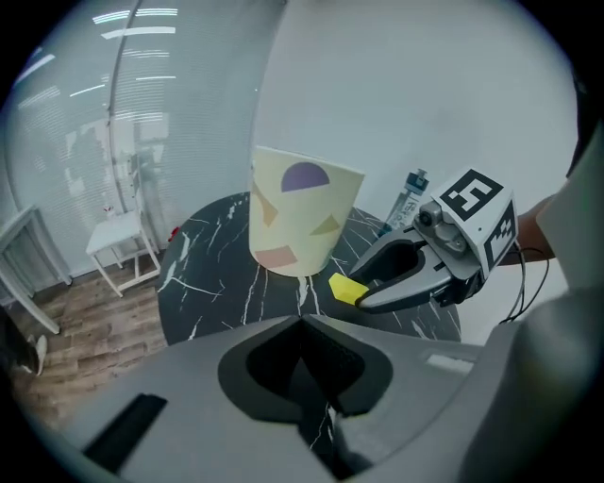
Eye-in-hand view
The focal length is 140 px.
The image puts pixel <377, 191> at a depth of 68.0cm.
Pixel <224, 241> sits 28.3cm from the camera.
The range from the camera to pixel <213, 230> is 30.0cm.
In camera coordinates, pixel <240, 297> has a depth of 19.7cm.
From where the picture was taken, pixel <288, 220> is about 18.5cm away.
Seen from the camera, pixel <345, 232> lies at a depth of 43.8cm.
